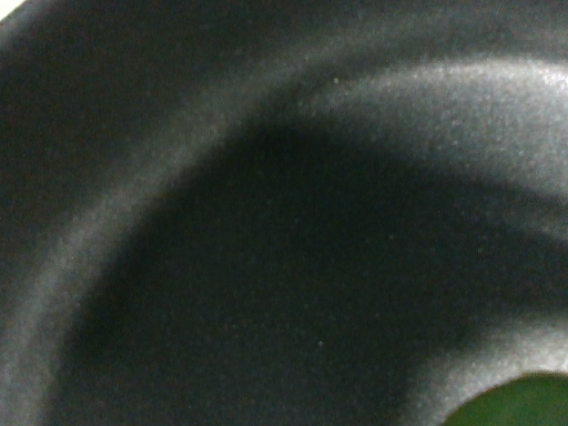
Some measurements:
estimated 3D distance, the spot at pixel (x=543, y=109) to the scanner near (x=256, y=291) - can't see any scanner
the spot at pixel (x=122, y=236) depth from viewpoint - 10.5 centimeters
